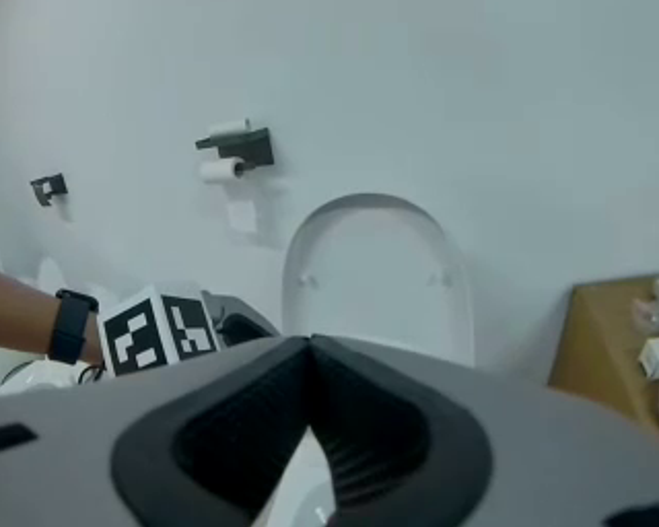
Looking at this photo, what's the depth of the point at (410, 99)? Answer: 22.7 inches.
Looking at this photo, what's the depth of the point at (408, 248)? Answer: 22.2 inches.
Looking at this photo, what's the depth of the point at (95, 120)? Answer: 34.3 inches.
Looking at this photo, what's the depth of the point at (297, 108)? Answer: 25.8 inches.
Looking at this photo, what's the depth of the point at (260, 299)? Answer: 39.3 inches.
